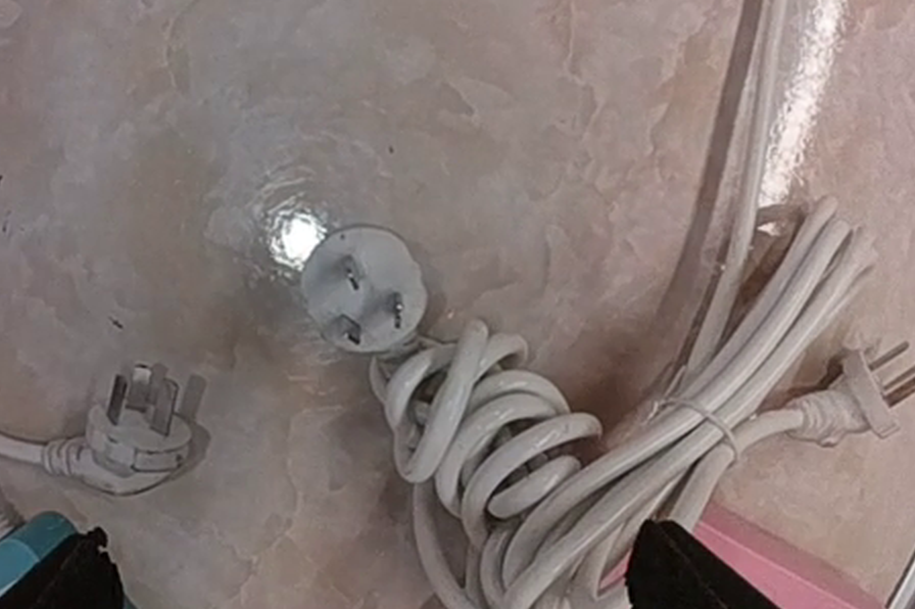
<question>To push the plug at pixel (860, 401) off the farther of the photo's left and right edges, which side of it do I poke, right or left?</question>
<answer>right</answer>
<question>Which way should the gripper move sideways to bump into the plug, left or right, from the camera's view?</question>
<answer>right</answer>
